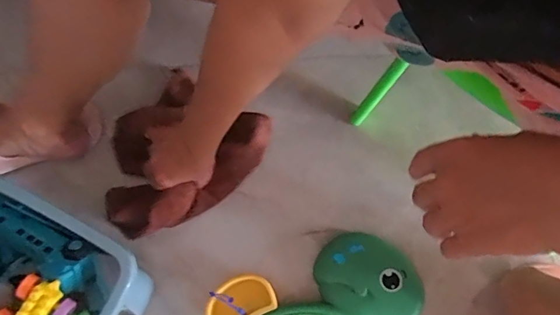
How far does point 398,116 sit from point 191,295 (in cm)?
39.3

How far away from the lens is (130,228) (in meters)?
0.571

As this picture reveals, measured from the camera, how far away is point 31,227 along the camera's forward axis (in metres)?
0.494

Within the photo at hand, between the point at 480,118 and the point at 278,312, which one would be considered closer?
the point at 278,312

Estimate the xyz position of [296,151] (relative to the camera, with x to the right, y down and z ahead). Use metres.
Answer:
(0.024, -0.009, 0.670)

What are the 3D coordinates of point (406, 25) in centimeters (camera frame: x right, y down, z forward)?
(10.6, -11.1, 37.8)

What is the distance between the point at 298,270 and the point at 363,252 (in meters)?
0.088

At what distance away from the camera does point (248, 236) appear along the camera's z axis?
61.9 centimetres

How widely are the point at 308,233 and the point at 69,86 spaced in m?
0.356

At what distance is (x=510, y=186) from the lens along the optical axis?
24.8cm

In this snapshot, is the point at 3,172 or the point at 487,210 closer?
the point at 487,210

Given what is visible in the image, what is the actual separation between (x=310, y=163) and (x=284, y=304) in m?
0.209

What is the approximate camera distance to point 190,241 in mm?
617

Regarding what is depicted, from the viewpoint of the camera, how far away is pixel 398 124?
67.7 centimetres

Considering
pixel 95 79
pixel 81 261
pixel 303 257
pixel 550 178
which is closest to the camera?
pixel 550 178

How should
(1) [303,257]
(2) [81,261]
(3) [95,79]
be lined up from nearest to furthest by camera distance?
(2) [81,261], (3) [95,79], (1) [303,257]

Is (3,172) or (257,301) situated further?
(3,172)

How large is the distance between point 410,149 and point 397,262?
0.181 metres

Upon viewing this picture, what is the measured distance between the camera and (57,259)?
0.468 metres

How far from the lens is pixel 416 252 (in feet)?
1.941

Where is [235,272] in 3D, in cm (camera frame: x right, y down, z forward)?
(-6.0, 15.5, 60.5)

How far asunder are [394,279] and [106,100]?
0.489 meters

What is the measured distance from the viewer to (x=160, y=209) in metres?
0.570
